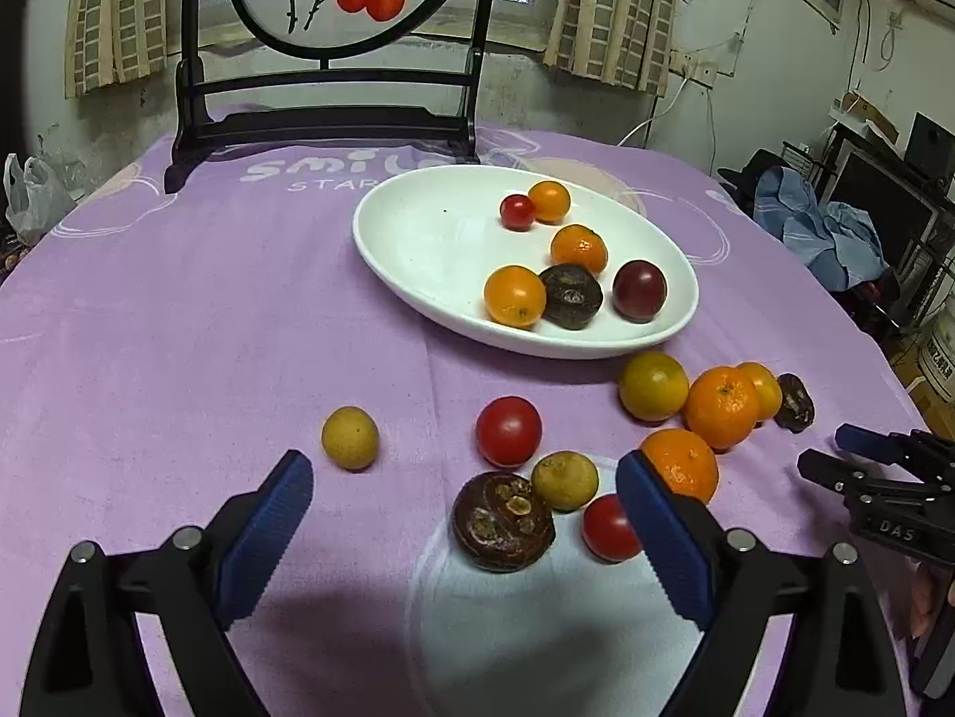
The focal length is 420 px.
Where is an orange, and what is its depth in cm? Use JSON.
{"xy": [682, 457], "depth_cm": 15.8}
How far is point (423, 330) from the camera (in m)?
0.239
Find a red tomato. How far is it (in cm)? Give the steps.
Location: (509, 424)
Edge pixels: (475, 431), (541, 431)
Span in pixels = 541 - 475 = 66 px
Physical span: about 2.8 cm
Distance from the camera = focal length * physical span / span in pixels = 420 * 2.8 / 66 = 17.8 cm
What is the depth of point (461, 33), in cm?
83.9
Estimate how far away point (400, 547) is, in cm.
14.9
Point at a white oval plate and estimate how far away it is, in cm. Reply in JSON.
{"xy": [430, 232], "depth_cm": 32.1}
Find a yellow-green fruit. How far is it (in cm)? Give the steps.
Location: (352, 439)
Edge pixels: (329, 416), (373, 460)
Span in pixels = sqrt((373 - 329)^2 + (460 - 416)^2) = 62 px
Physical span: about 2.6 cm
Distance from the camera = focal length * physical span / span in pixels = 420 * 2.6 / 62 = 17.6 cm
